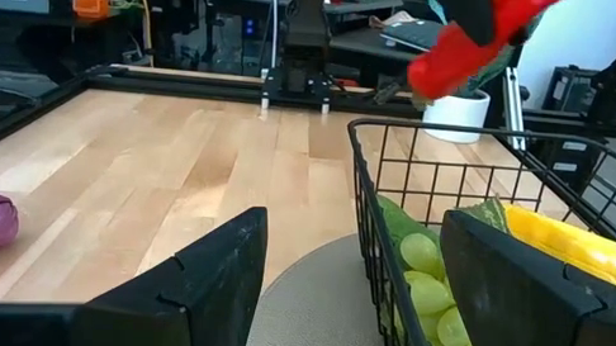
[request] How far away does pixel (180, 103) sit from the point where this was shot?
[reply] Close to 83.7cm.
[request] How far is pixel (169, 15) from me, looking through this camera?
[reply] About 307.1cm from the camera.
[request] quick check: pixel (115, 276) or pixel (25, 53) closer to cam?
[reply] Pixel (115, 276) is in front.
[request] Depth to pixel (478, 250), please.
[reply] Depth: 8.4cm.
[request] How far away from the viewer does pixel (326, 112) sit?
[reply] About 86.0cm from the camera.
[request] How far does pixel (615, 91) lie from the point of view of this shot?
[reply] Depth: 84.1cm.
